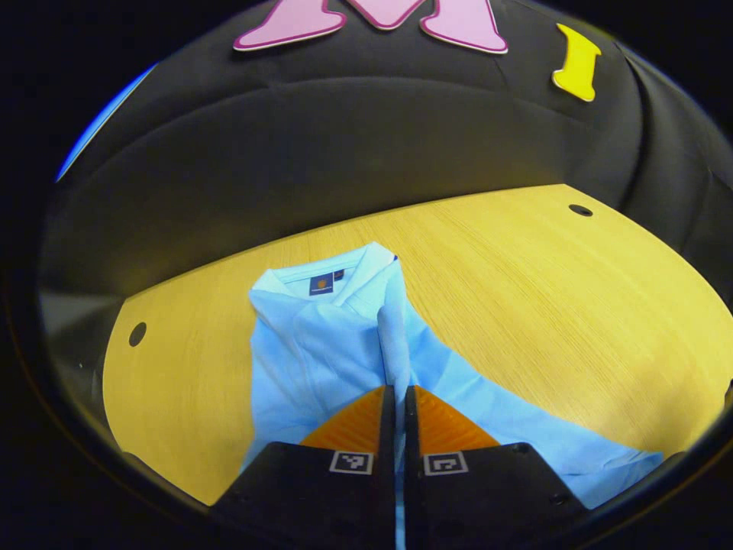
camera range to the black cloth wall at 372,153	26.9 centimeters
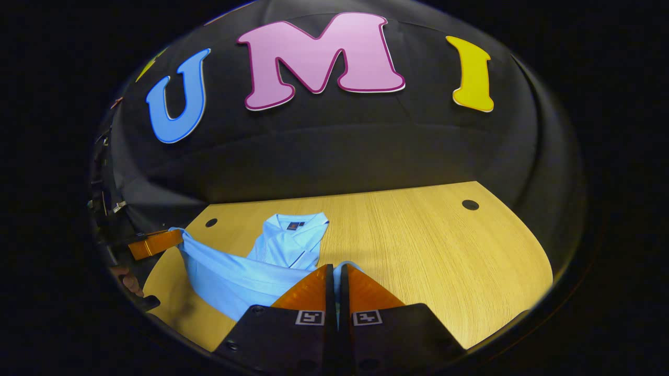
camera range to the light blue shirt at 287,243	34.9 centimeters
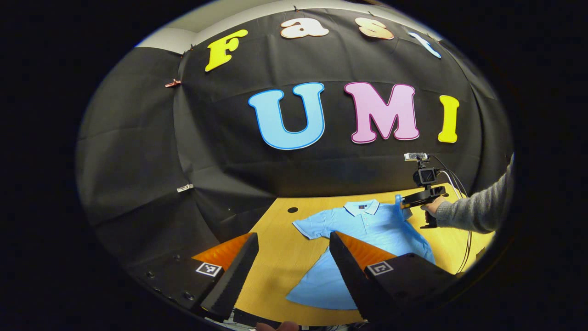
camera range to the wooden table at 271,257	38.9 centimeters
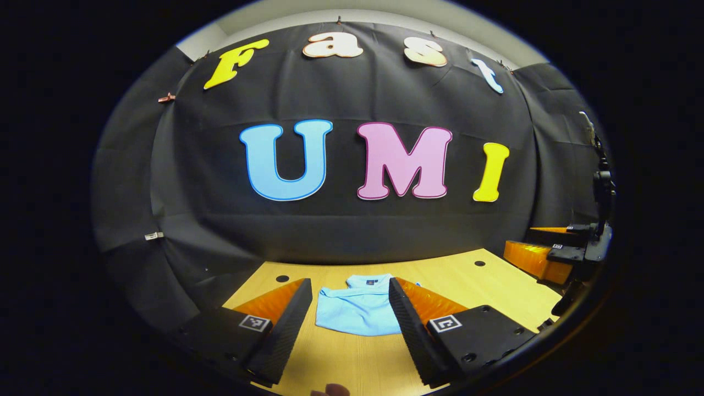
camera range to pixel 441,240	65.5 centimeters
